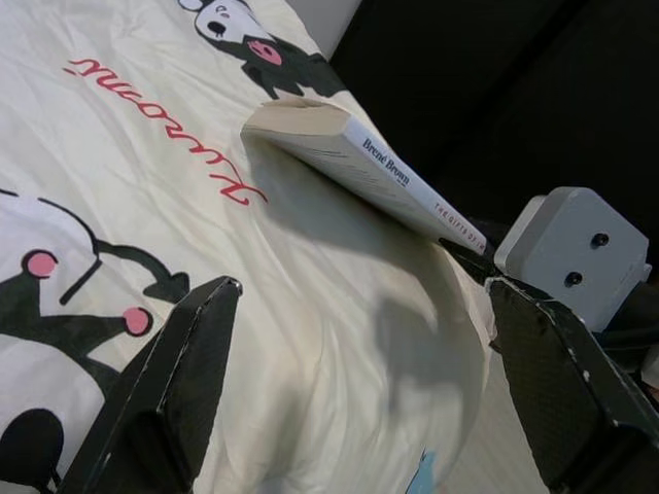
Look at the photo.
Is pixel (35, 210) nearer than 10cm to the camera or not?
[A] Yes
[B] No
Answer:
B
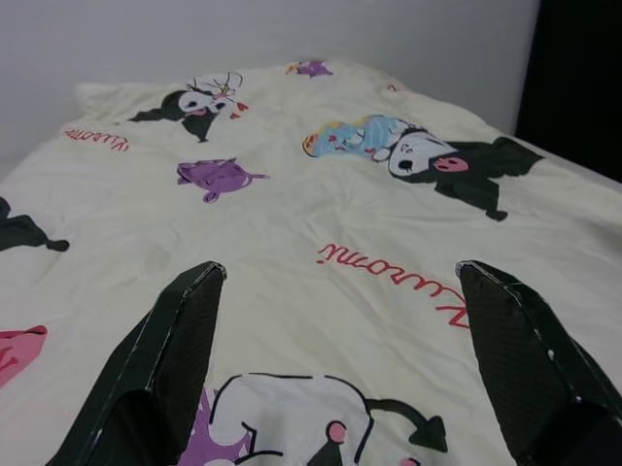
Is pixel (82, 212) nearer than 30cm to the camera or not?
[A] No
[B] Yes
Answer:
A
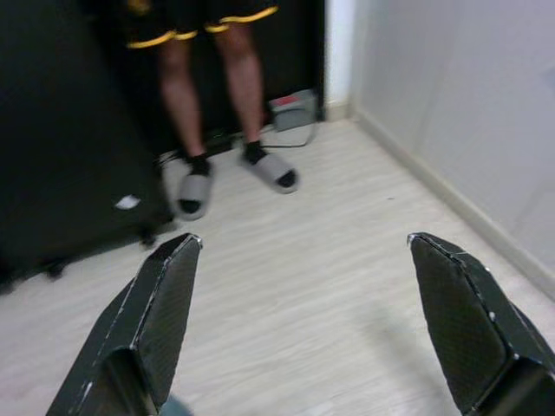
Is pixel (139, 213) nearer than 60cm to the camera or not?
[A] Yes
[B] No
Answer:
B
